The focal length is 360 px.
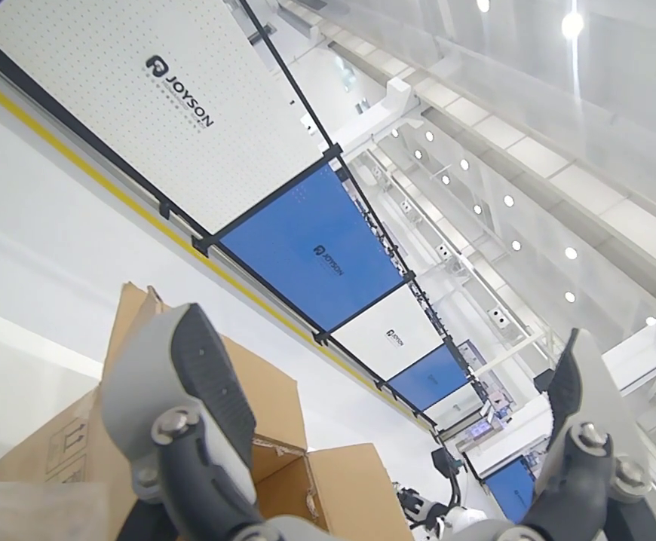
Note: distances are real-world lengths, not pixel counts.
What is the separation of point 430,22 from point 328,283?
6.50 metres

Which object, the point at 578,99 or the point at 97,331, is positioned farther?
the point at 578,99

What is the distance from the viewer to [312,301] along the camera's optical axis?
331.8 centimetres

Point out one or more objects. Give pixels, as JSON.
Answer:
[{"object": "box", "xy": [125, 458]}]

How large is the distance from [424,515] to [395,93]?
27.541 feet

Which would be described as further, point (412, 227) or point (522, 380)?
point (412, 227)

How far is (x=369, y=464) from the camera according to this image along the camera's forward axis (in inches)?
21.01

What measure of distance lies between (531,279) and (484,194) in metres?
2.16

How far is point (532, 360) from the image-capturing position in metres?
6.81

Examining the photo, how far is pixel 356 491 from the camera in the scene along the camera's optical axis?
493 millimetres

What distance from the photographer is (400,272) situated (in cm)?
340.5

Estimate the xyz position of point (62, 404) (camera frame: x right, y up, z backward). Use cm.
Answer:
(-31.4, -15.8, -45.1)

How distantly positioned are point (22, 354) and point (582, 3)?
6.63 m

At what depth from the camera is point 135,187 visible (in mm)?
2397

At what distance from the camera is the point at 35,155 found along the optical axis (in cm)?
181.2

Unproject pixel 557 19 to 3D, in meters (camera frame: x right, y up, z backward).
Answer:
(3.211, 3.614, -4.879)

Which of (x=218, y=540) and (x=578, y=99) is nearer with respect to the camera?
(x=218, y=540)

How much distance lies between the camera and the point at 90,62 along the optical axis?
193.7cm
